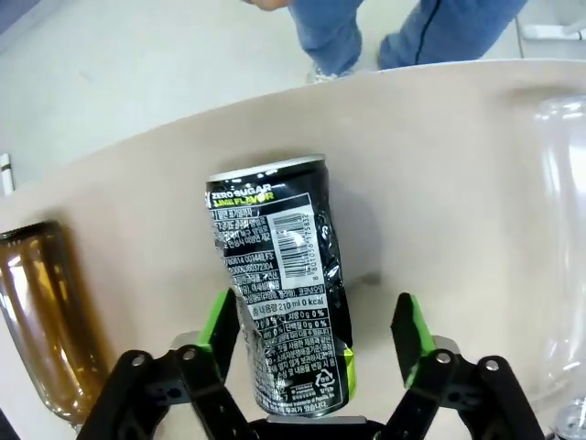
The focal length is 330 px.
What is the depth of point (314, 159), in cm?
12.2
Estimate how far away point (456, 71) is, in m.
0.145
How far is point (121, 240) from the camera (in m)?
0.171
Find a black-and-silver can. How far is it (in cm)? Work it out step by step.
Pixel: (279, 285)
Opposite edges: (237, 301), (342, 281)
Size in pixels = √((342 − 237)² + (301 − 281)²) = 107 px
Actual size ≈ 4.2 cm
Depth = focal length × actual size / size in pixels = 330 × 4.2 / 107 = 13.0 cm
